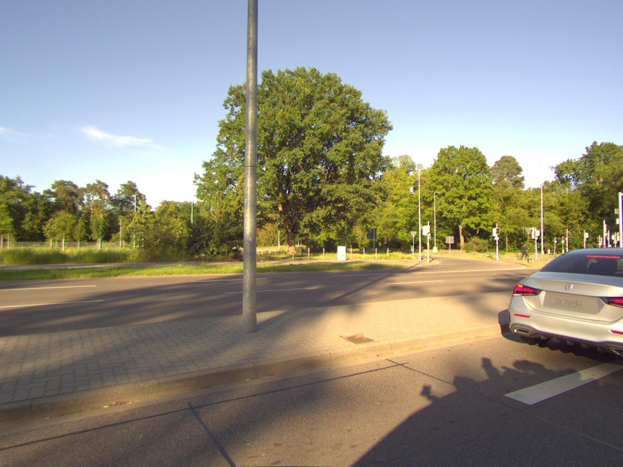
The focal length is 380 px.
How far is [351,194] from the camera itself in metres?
38.3

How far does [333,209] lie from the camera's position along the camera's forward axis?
49.6 meters

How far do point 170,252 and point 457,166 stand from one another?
65.8 metres

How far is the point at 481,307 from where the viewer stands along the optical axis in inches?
307

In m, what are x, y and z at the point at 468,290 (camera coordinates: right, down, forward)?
(4.04, 1.42, 10.13)

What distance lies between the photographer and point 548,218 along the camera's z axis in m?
73.7

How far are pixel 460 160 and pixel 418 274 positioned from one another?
6799cm

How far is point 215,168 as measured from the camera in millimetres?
41995

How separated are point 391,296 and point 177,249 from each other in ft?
63.3

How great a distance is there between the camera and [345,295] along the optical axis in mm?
9699

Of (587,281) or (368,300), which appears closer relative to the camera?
(587,281)

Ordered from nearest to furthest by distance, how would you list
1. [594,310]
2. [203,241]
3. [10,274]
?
1. [594,310]
2. [10,274]
3. [203,241]

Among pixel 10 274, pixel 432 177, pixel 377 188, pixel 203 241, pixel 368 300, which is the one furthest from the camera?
pixel 432 177

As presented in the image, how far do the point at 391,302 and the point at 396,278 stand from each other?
6642mm

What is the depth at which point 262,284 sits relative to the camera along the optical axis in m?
11.8

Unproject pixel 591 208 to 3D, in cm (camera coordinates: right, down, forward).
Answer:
(5389, -474, 7740)

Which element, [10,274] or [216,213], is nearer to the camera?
[10,274]

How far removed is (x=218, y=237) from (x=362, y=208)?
728 inches

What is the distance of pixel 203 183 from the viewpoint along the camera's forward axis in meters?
40.5

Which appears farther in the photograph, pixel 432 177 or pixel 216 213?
pixel 432 177

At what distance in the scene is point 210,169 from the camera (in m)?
44.4

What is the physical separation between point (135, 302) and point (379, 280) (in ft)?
26.9

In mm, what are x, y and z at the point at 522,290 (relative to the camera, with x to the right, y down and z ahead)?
(2570, 671, 4847)
